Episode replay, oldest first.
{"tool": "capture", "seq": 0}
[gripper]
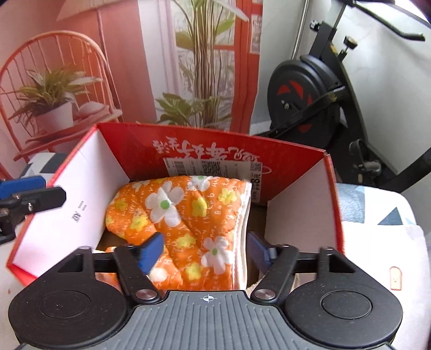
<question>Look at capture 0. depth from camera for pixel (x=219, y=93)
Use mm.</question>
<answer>662 millimeters.</answer>
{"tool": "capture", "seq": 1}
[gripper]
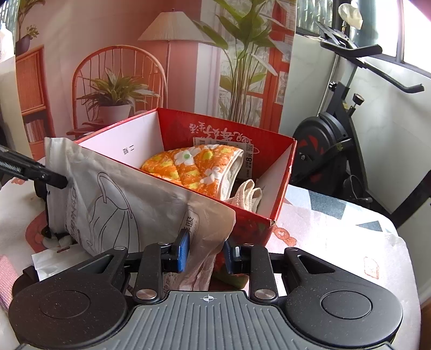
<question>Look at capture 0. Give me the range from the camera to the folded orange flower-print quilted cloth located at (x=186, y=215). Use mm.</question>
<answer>223 millimeters.</answer>
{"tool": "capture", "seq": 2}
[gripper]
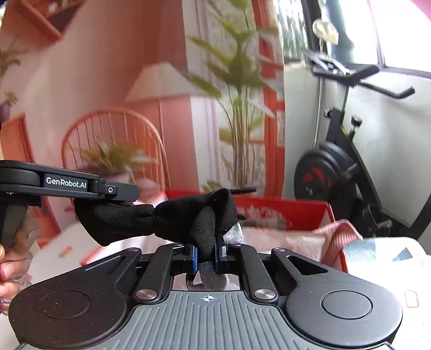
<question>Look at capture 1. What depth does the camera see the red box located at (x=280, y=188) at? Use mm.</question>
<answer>209 millimeters.</answer>
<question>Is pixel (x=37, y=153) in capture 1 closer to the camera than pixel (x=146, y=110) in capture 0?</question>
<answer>No.</answer>
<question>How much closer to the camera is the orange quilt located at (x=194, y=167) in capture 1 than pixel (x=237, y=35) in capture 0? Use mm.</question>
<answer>159 millimeters.</answer>
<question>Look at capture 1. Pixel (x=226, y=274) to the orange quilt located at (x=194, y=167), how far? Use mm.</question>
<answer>189 millimeters.</answer>
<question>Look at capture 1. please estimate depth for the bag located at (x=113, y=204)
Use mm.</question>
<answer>177 millimeters.</answer>
